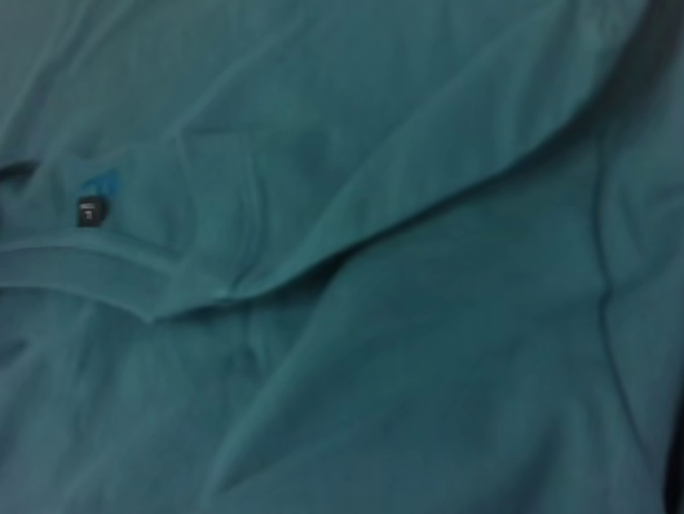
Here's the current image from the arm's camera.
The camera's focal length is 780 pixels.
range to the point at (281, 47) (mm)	358
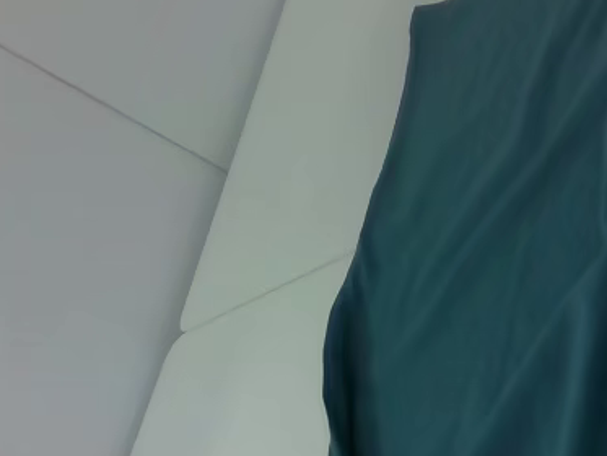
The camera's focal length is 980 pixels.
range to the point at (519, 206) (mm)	561
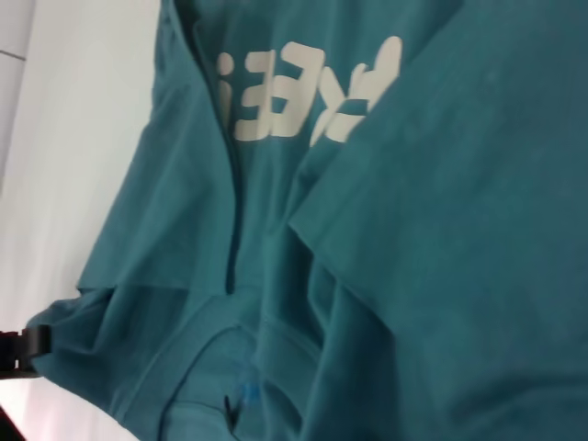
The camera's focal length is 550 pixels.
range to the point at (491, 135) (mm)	215
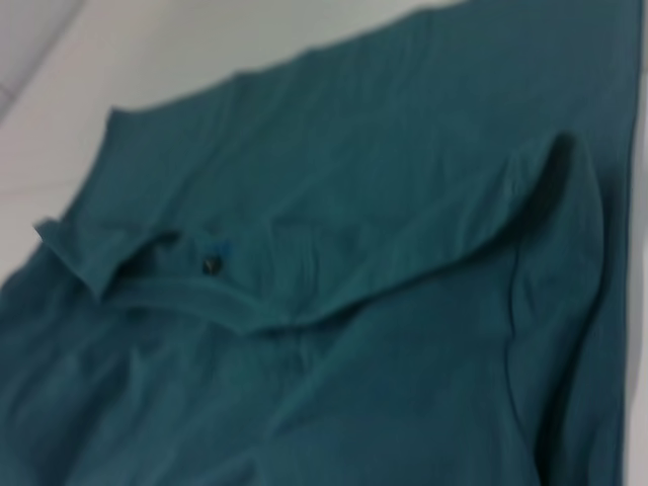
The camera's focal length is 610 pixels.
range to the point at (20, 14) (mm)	999
